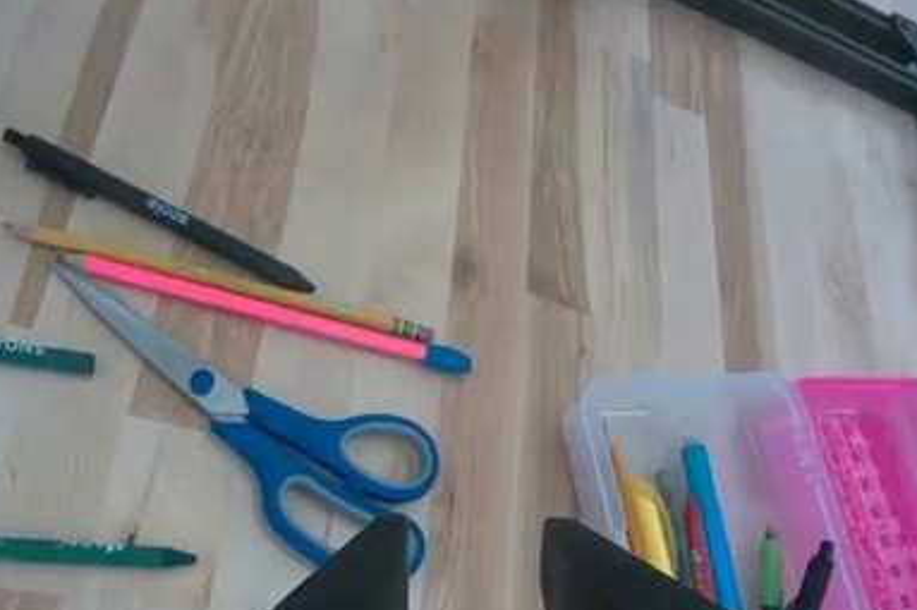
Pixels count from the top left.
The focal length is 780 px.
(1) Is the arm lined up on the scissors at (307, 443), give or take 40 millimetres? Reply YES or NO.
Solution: NO.
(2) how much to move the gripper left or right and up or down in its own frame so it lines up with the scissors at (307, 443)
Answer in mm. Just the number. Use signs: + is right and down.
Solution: [-51, 72]
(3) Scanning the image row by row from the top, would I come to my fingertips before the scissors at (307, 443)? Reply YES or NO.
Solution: NO.
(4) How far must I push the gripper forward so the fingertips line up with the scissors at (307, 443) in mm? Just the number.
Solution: 204
